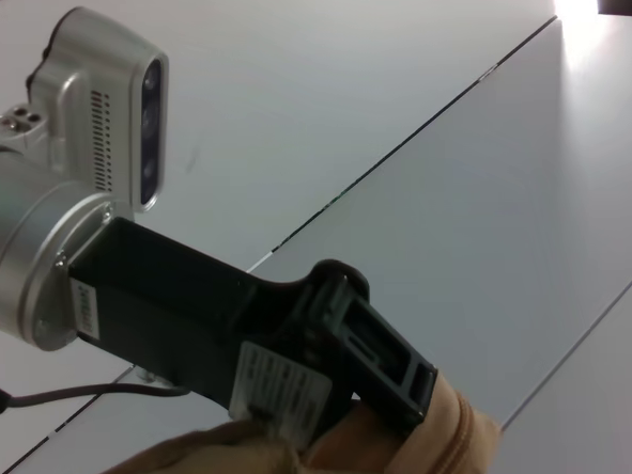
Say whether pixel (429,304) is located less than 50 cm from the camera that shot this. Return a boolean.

false

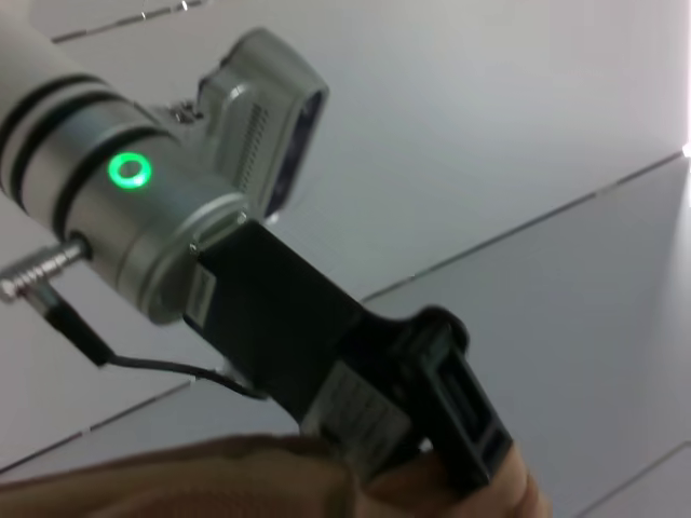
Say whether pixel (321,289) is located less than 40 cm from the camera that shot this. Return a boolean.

true

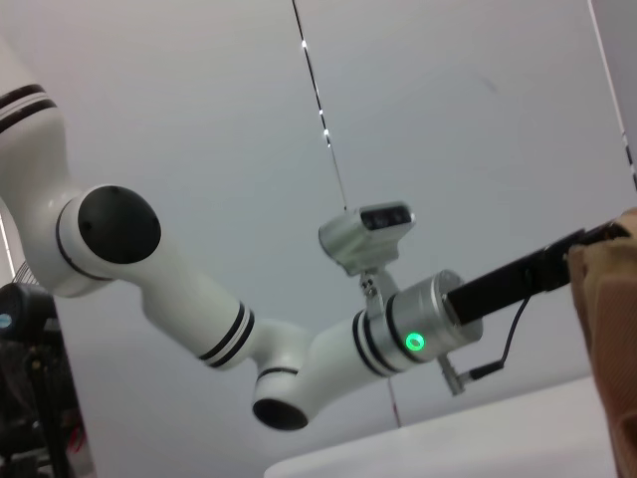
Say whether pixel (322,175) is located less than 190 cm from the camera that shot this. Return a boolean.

true

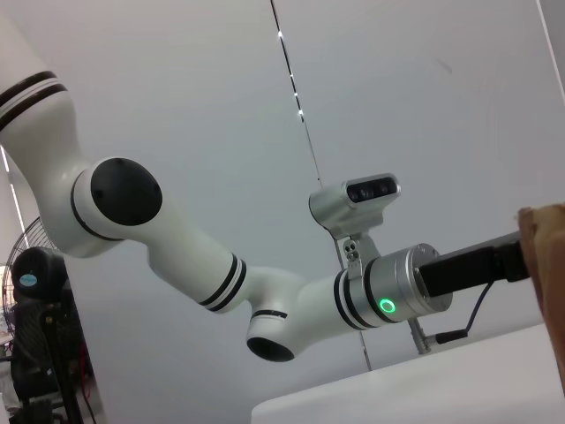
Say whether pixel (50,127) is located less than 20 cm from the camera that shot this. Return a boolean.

false

